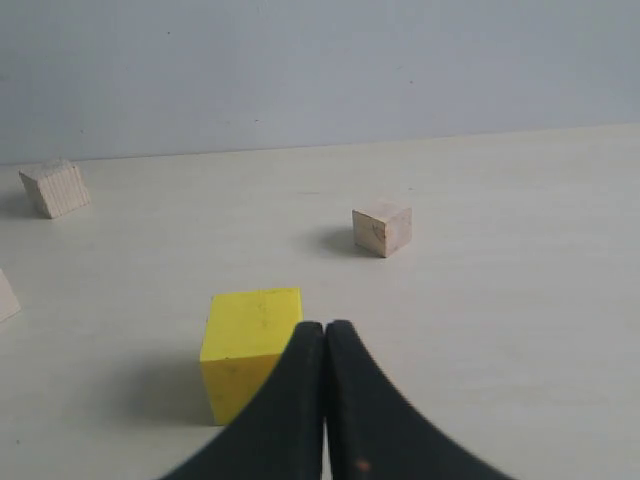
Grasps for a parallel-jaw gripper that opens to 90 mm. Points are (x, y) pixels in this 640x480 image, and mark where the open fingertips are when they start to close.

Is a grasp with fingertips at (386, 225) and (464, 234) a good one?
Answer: No

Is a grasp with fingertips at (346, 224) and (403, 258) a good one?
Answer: Yes

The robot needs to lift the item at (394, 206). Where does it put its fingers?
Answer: [[342, 234], [422, 233]]

